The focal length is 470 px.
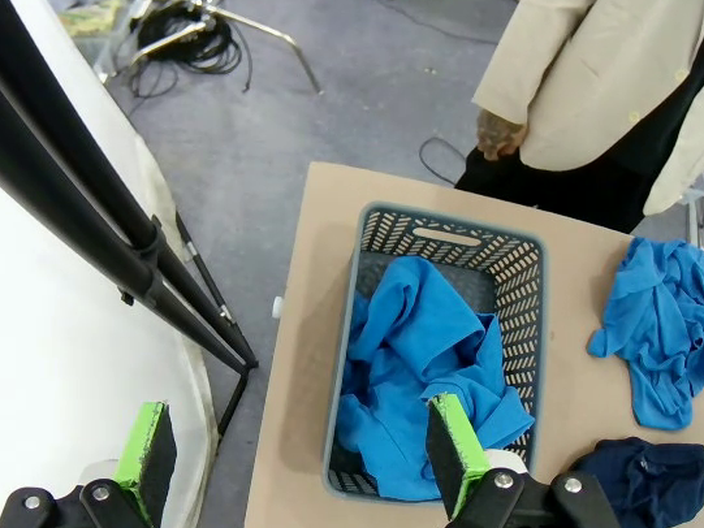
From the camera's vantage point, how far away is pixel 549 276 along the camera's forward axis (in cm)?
64.9

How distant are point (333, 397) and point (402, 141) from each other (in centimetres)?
139.2

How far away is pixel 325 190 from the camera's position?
0.63 metres

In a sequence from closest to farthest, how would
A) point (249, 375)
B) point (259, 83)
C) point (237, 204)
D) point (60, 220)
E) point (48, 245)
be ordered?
point (60, 220) → point (48, 245) → point (249, 375) → point (237, 204) → point (259, 83)

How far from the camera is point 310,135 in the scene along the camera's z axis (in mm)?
1633

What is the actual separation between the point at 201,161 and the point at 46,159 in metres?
1.47

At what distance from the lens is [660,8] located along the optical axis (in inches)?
18.12

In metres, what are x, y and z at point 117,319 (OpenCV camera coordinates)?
(-0.435, 0.101, 0.804)

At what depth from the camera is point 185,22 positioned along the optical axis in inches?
66.70

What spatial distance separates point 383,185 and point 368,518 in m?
0.44

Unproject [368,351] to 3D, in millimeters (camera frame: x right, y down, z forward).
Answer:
(18, 91, 489)

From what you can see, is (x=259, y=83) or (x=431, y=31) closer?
(x=259, y=83)

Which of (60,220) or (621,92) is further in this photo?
(621,92)

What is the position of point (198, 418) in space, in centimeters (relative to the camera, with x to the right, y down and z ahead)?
(-40.7, 41.0, 117.1)

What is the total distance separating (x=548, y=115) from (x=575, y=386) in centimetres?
42.2

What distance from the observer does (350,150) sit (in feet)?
5.38

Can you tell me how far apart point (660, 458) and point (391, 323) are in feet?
1.59

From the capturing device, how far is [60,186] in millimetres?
180

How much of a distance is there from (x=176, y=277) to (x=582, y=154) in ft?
2.19

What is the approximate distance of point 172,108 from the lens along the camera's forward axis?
159.7 centimetres

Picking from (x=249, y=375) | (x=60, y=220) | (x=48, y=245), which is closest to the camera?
(x=60, y=220)

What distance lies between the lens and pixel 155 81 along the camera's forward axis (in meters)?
1.62

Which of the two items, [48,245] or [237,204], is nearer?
[48,245]
